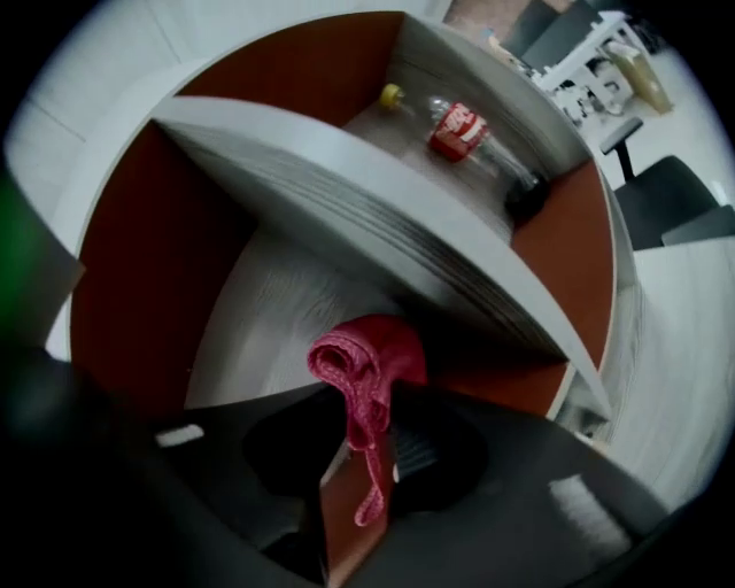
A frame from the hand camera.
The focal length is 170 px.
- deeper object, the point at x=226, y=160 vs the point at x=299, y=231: The point at x=299, y=231.
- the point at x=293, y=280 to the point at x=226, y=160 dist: 12.0 centimeters.
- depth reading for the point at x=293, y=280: 15.7 centimeters.
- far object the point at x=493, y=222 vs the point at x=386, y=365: The point at x=493, y=222.
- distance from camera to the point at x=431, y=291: 7.5 centimeters.
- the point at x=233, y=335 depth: 14.8 centimeters.
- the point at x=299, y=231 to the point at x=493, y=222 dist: 23.7 centimeters.
